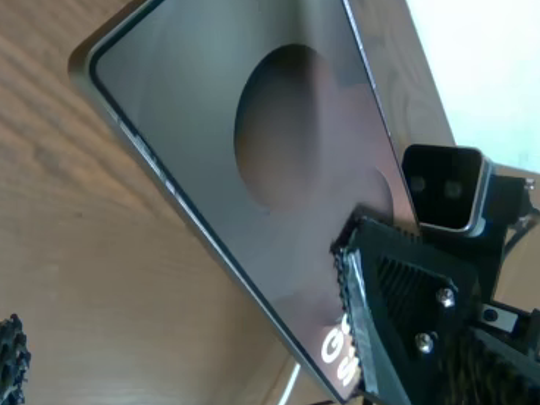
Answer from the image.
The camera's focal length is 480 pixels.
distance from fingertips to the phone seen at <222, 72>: 0.061 metres
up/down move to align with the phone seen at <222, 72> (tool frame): 0.047 metres up
